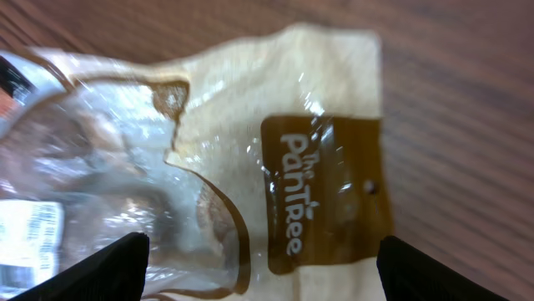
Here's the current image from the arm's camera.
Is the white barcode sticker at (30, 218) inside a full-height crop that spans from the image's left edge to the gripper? yes
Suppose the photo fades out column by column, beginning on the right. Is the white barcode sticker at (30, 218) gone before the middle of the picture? no
